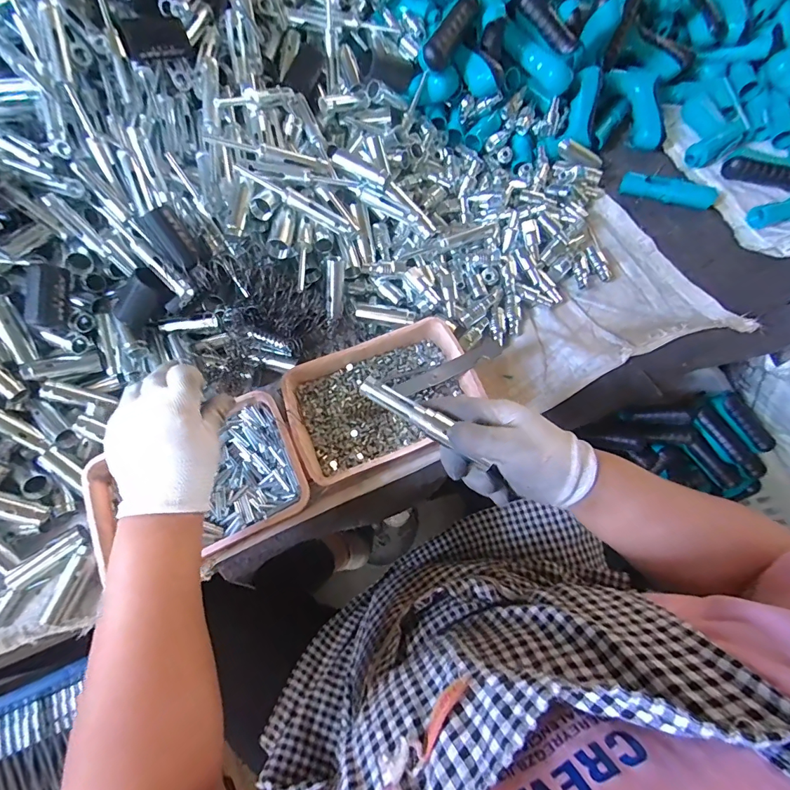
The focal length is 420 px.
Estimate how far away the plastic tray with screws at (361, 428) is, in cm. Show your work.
Edges: (296, 448), (474, 373)
Actual size ≈ 21.4 cm
Size in the image = √((474 - 296)² + (448 - 373)²) = 193 px
Distance from the camera = focal length × actual size / size in the image = 420 × 21.4 / 193 = 46.6 cm
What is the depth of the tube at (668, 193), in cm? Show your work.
Edges: (620, 181), (717, 199)
Actual size ≈ 14.2 cm
Size in the image = √((717 - 620)² + (199 - 181)²) = 99 px
Distance from the camera = focal length × actual size / size in the image = 420 × 14.2 / 99 = 60.2 cm
